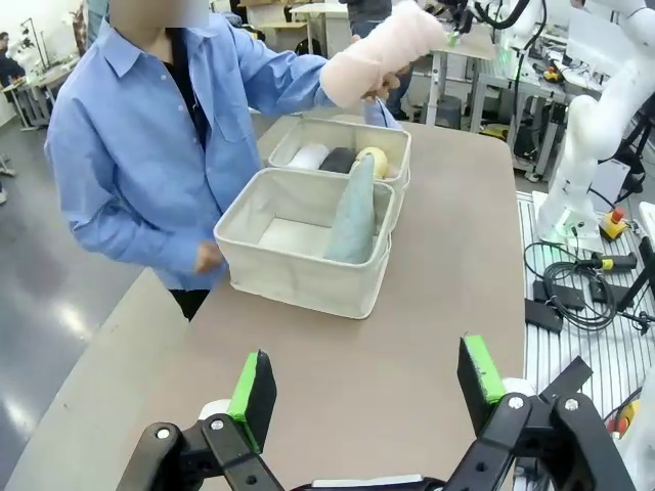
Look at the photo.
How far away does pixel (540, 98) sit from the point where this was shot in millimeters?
2259 mm
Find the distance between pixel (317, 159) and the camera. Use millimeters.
869 mm
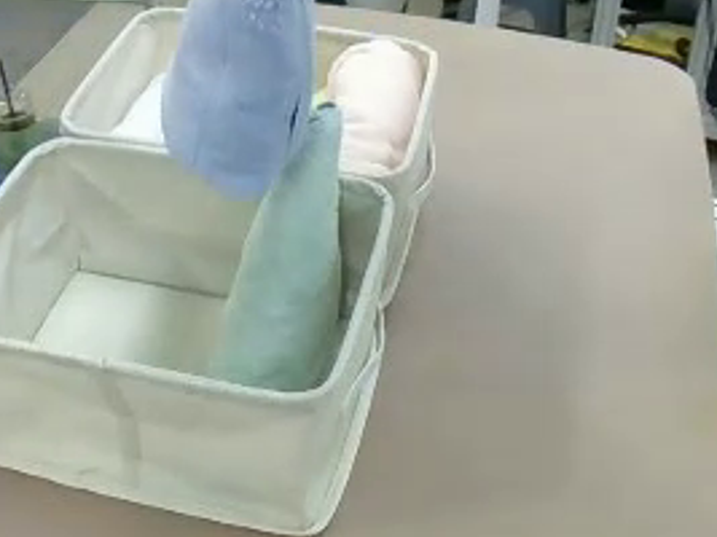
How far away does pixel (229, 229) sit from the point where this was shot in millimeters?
748 mm
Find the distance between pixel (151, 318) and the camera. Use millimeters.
771 mm
